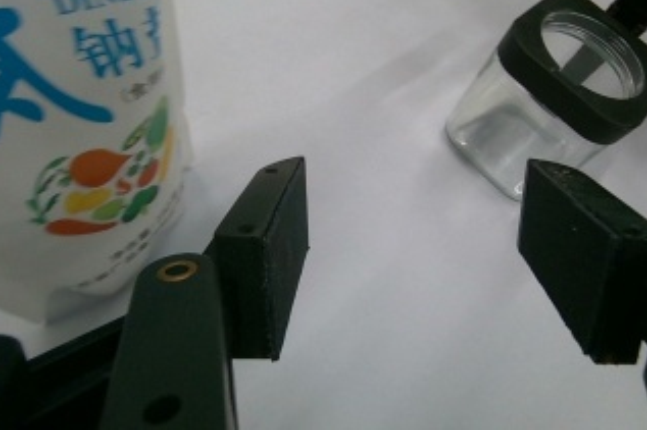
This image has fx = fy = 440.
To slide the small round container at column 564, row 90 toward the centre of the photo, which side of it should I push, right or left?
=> right
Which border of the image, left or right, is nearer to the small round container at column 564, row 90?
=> right
